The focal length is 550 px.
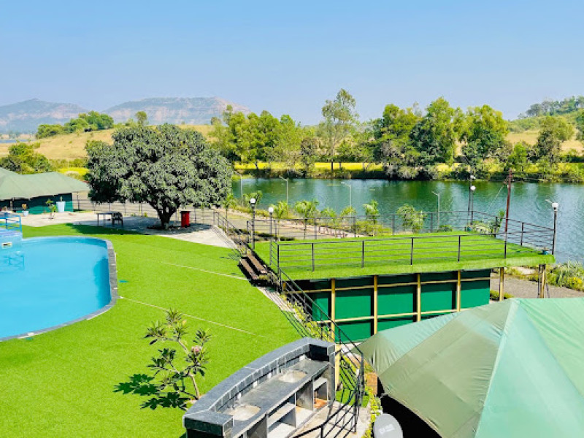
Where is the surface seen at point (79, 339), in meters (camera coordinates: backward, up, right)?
(-12.58, -2.72, -4.83)

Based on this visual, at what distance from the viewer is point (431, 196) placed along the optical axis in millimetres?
61125

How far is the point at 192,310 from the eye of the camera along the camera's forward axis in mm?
15031

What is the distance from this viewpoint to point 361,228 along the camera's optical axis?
102ft

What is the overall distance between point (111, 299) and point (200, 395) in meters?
6.54

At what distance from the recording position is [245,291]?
55.3 feet

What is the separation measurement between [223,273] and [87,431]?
34.0 feet

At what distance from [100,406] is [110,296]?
25.0 ft

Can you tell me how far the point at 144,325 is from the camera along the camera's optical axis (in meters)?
13.7

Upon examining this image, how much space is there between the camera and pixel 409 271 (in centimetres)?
1688

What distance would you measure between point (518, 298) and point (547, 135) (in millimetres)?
77105

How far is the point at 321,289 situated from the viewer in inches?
656

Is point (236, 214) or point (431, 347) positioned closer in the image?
point (431, 347)

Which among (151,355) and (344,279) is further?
(344,279)

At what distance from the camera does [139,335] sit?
512 inches

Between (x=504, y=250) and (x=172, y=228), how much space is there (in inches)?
627

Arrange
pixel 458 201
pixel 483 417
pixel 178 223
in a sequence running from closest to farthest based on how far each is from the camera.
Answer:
pixel 483 417
pixel 178 223
pixel 458 201

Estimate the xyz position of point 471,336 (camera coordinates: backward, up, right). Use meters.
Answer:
(-9.80, -2.07, 3.18)

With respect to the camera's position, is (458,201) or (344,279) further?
(458,201)

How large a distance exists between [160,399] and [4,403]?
2.65m

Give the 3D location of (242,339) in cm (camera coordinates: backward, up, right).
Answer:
(-1307, -285, -116)

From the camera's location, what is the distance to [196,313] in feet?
48.6

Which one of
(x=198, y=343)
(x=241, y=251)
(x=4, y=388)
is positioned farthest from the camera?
(x=241, y=251)
